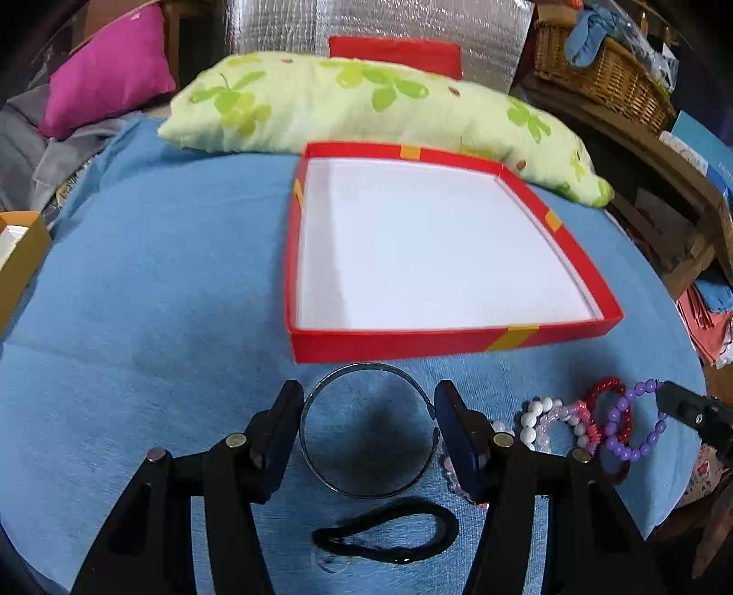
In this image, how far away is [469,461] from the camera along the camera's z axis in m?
0.074

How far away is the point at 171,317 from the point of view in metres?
0.154

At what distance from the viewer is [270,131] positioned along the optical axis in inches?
11.14

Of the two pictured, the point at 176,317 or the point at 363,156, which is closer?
the point at 176,317

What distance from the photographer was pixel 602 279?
0.190 m

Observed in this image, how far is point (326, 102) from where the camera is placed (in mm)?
272

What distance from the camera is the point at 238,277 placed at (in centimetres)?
18.0

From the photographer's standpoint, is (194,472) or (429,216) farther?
(429,216)

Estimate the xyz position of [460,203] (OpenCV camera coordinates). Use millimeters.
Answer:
(98, -116, 267)

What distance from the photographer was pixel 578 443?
5.05 inches

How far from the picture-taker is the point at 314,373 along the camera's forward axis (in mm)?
146

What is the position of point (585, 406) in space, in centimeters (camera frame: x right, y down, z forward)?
(13.7, 5.8, 13.0)

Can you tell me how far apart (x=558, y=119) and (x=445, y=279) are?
3.600ft

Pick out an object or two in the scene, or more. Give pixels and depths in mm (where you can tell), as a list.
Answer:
- pink cushion (106, 68)
- black hair tie (390, 536)
- shallow red box (412, 341): 138 mm
- small orange box (18, 261)
- wicker basket (609, 77)
- green floral pillow (366, 105): 281 mm

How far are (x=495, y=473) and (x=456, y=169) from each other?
0.356m

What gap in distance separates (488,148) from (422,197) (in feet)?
0.554

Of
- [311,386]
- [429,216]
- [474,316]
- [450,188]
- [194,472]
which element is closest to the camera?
[194,472]

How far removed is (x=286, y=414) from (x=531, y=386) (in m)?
0.147
